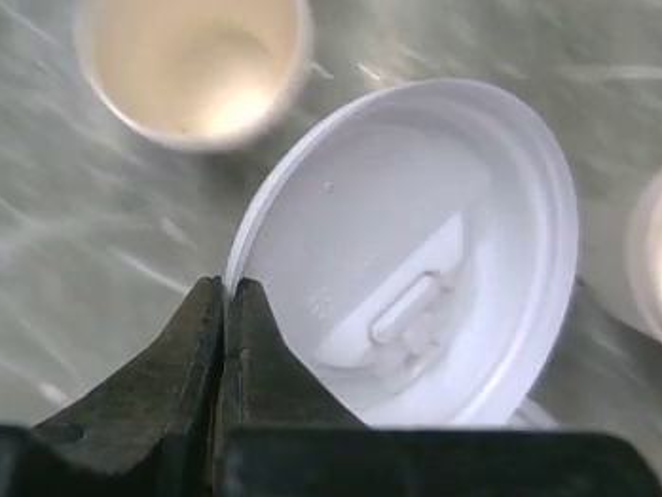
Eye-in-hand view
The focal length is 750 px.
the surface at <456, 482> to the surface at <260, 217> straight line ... 109 millimetres
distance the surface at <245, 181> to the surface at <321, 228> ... 240 millimetres
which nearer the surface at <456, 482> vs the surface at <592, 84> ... The surface at <456, 482>
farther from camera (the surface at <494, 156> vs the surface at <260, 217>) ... The surface at <494, 156>
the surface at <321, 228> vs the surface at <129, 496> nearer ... The surface at <129, 496>
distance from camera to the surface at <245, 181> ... 389 millimetres
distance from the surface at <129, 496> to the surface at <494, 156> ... 143 millimetres
